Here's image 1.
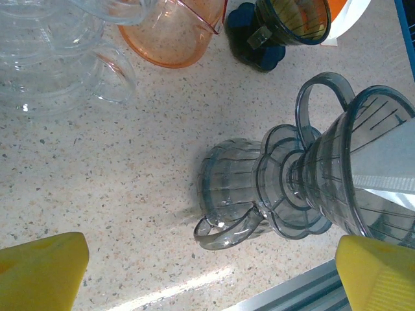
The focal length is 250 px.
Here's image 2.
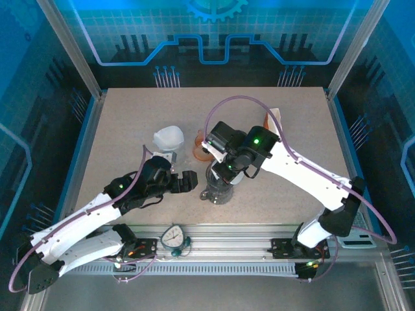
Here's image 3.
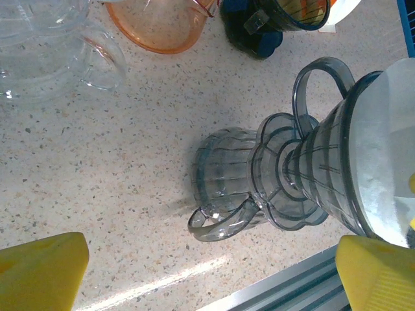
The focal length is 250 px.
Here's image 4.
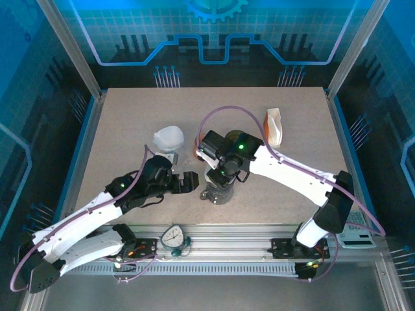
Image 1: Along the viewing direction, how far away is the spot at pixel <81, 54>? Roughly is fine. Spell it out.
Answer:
Two hundred thirty-nine millimetres.
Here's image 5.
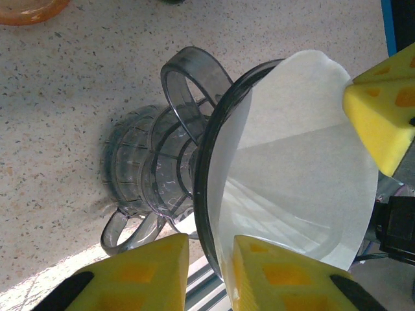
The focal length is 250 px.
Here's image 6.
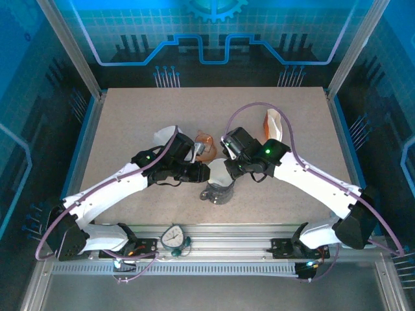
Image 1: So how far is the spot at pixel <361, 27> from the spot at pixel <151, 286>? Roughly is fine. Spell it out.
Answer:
Five hundred eighty-five millimetres.
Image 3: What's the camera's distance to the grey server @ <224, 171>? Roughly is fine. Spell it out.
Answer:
Two hundred twenty-three millimetres.
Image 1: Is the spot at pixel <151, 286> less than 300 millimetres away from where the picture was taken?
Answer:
Yes.
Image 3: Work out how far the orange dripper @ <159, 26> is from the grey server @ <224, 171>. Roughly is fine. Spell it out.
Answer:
One hundred seventy-four millimetres.
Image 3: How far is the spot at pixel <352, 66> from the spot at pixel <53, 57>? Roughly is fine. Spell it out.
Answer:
Four hundred sixty-two millimetres.
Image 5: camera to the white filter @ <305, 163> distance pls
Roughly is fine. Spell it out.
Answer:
One hundred twenty-three millimetres.
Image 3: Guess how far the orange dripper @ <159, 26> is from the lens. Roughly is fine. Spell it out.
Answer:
Two hundred seventy-one millimetres.
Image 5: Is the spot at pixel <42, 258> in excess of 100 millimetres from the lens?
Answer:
Yes.
